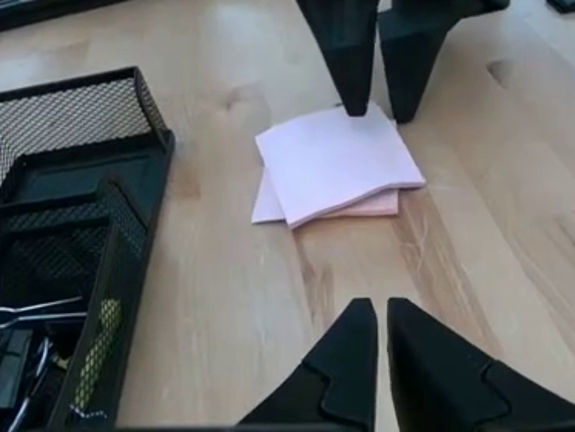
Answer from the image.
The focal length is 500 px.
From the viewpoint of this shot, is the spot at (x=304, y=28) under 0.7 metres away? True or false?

true

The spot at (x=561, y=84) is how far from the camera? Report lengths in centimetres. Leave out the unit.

28.2

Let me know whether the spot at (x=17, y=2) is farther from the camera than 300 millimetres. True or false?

true

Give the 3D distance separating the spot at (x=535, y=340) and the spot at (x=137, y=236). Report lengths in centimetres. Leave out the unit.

18.3

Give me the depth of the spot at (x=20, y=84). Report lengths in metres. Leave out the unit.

0.418

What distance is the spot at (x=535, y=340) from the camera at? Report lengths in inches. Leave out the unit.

7.2

